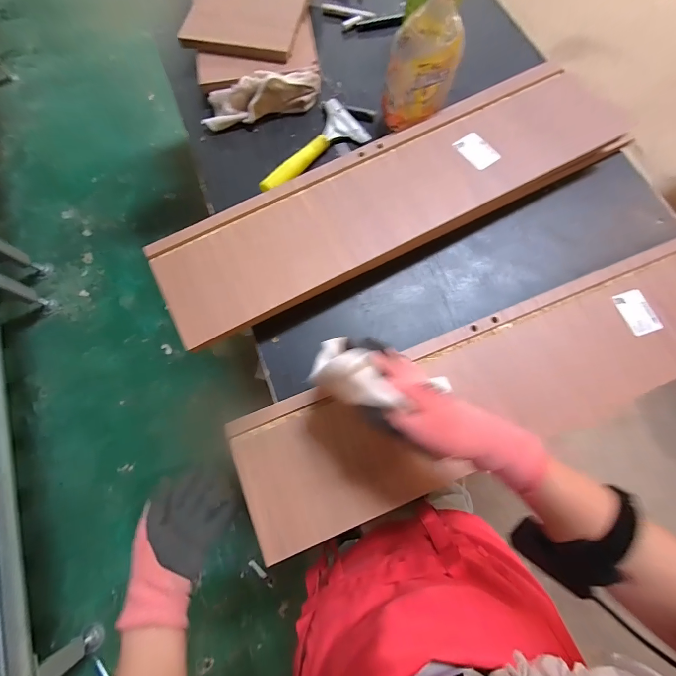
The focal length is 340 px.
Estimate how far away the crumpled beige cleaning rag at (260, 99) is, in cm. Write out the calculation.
Edge pixels: (202, 119), (319, 93)
Physical span ≈ 20.7 cm
Span in pixels = √((319 - 202)² + (119 - 93)²) = 120 px
Depth = focal length · physical span / span in pixels = 340 · 20.7 / 120 = 58.6 cm
